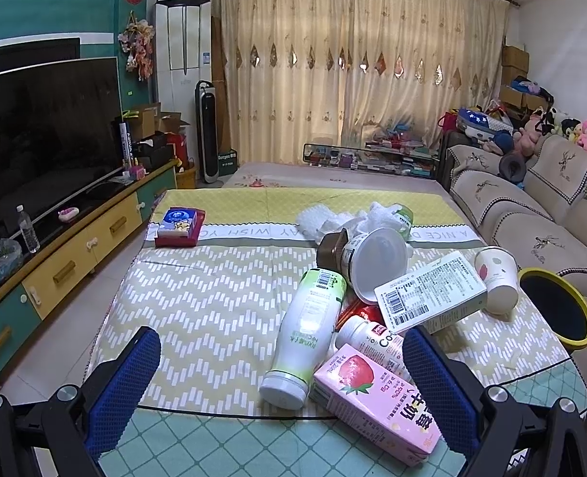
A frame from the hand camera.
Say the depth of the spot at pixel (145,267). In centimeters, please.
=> Approximately 38.6 cm.
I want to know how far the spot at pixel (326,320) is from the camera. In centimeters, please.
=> Approximately 26.7 cm.
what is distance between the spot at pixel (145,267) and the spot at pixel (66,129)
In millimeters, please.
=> Approximately 1588 mm.
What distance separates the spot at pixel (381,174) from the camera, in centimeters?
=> Approximately 249.2 cm.
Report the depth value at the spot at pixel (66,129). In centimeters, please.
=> Approximately 128.3 cm.
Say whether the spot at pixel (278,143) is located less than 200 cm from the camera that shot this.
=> No.
